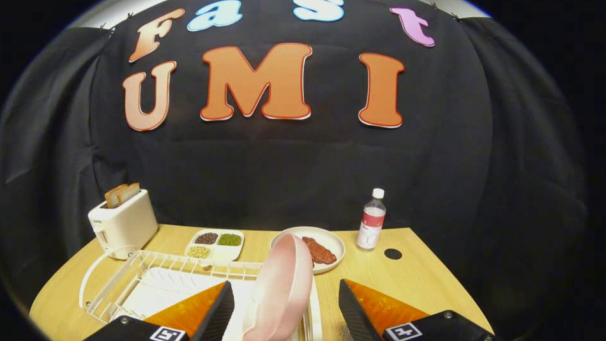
closer to camera (the white toaster at column 123, row 221 vs the surface at column 428, row 321)	the surface at column 428, row 321
the wooden table at column 424, row 280 camera distance	36 centimetres
extra camera distance the surface at column 228, row 78 compared to the surface at column 347, row 270	15 centimetres
farther item, the surface at column 304, row 329 vs the surface at column 411, row 253	the surface at column 411, row 253
distance the white toaster at column 123, row 221 to the wooden table at column 424, row 280	75 centimetres
Distance (the surface at column 411, row 253, the surface at column 428, row 321)	52 centimetres
